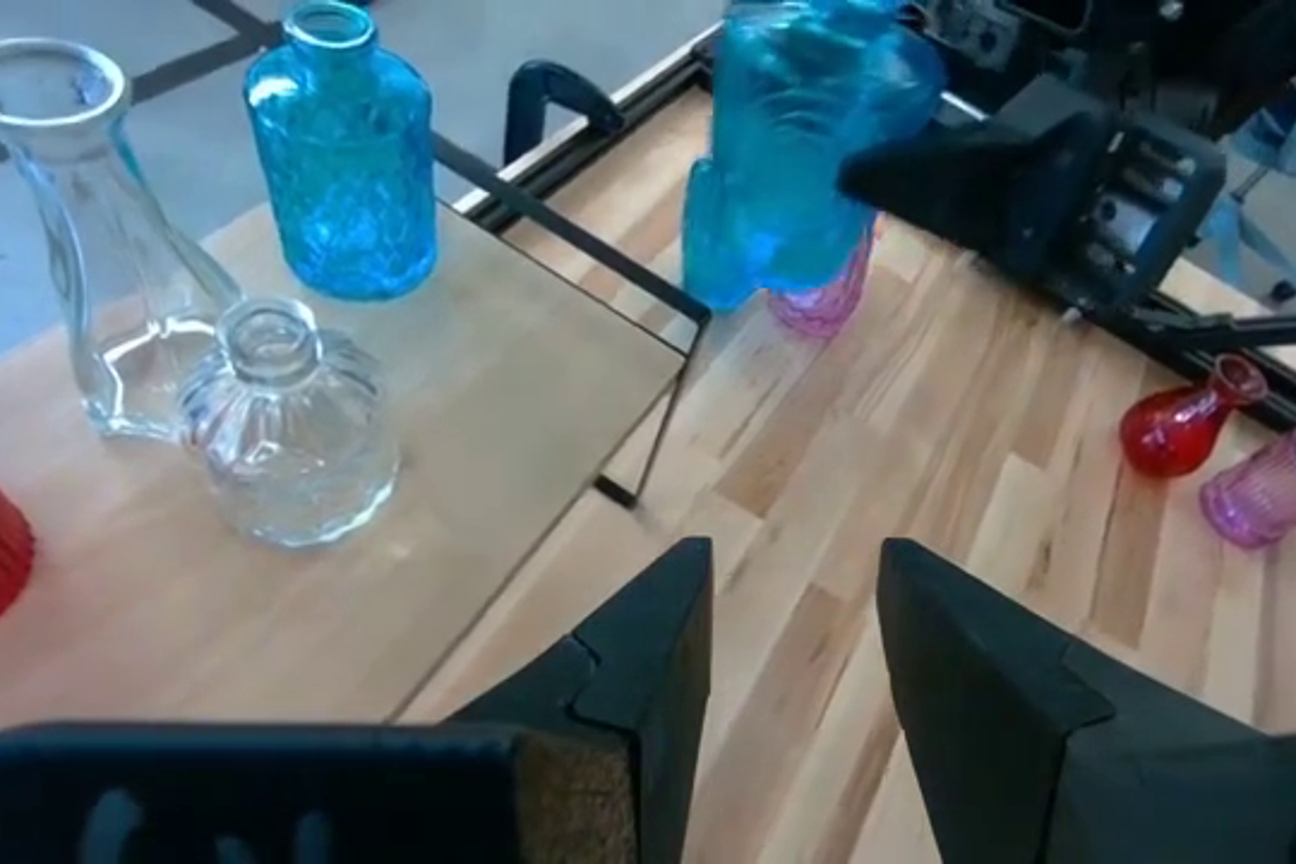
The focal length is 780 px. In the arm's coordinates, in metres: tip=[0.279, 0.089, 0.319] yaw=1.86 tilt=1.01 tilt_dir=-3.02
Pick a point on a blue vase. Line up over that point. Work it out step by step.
Blue vase: pixel (339, 99)
Where the gripper would land: below the image
Gap right in the image ~ -0.135 m
Gap up in the image ~ 0.213 m
Image right, in the arm's axes = (cos(yaw), sin(yaw)) = (cos(1.86), sin(1.86)) = (-0.285, 0.958)
Image up, in the arm's axes = (-sin(yaw), cos(yaw)) = (-0.958, -0.285)
Move = gap right * image right + gap up * image up = -0.135 * (-0.285, 0.958) + 0.213 * (-0.958, -0.285) = (-0.166, -0.190) m
Goal = tip + move = (0.279, 0.089) + (-0.166, -0.190) = (0.113, -0.101) m
Length of the move = sqrt((-0.166)**2 + (-0.190)**2) = 0.252 m
Lined up before moving (within 0.02 m)? 0.252 >= 0.02, so no
